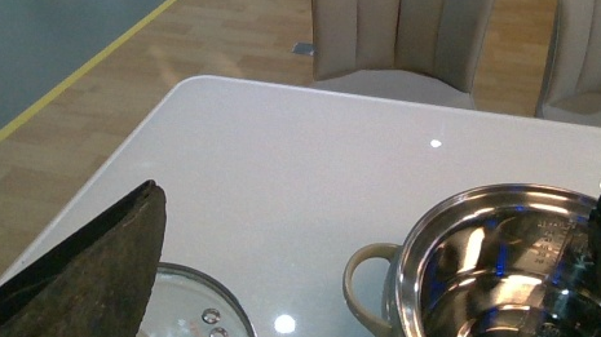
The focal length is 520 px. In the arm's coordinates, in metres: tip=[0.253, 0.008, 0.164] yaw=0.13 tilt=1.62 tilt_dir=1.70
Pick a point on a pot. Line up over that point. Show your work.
Pot: at (494, 310)
Spot straight below the gripper: below the image
Gap right in the image ≈ 0.139 m
Gap up in the image ≈ 0.220 m
Image right, in the arm's axes = (cos(yaw), sin(yaw)) = (cos(0.13), sin(0.13)) = (0.992, 0.130)
Image up, in the arm's axes = (-sin(yaw), cos(yaw)) = (-0.130, 0.992)
Move = gap right × image right + gap up × image up = 0.139 × (0.992, 0.130) + 0.220 × (-0.130, 0.992) = (0.109, 0.236) m
Goal = tip + move = (0.253, 0.008) + (0.109, 0.236) = (0.362, 0.244) m
Distance to move = √(0.109² + 0.236²) = 0.260 m
Lined up before the move (within 0.02 m)? 0.260 ≥ 0.02, so no
